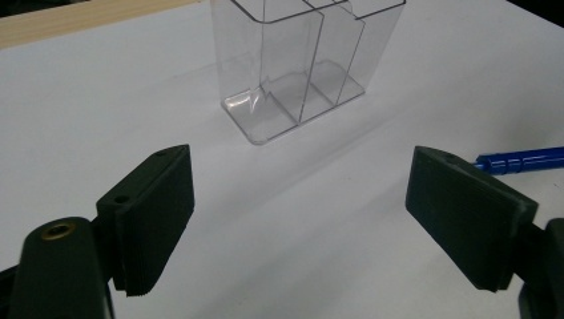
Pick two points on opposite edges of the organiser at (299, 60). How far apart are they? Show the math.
Physical size ≈ 13.0 cm
Opposite edges: (218, 72), (373, 72)
Size in pixels = 373 − 218 = 155 px
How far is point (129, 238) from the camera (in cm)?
6.7
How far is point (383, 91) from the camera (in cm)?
27.8
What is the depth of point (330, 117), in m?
0.251
